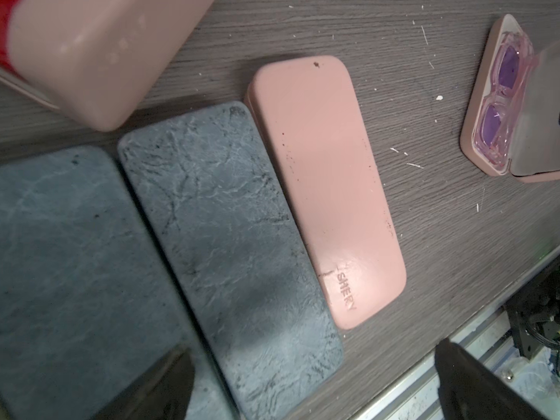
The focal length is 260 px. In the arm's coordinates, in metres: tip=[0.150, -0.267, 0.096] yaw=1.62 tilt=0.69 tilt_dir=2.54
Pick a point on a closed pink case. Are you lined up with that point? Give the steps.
Closed pink case: at (326, 191)
Spot straight below the gripper: (270, 321)
Offset right in the picture ≈ 0.035 m
Offset up in the picture ≈ 0.067 m
Picture right, in the arm's axes = (cos(yaw), sin(yaw)) = (cos(1.62), sin(1.62)) = (-0.049, 0.999)
Picture up, in the arm's axes = (-sin(yaw), cos(yaw)) = (-0.999, -0.049)
Move = offset right × picture right + offset up × picture up = 0.035 × (-0.049, 0.999) + 0.067 × (-0.999, -0.049) = (-0.069, 0.032) m
Goal = tip + move = (0.150, -0.267) + (-0.069, 0.032) = (0.081, -0.235) m
Distance to move = √((-0.069)² + 0.032²) = 0.076 m
Lined up (within 0.02 m)? 0.076 ≥ 0.02, so no
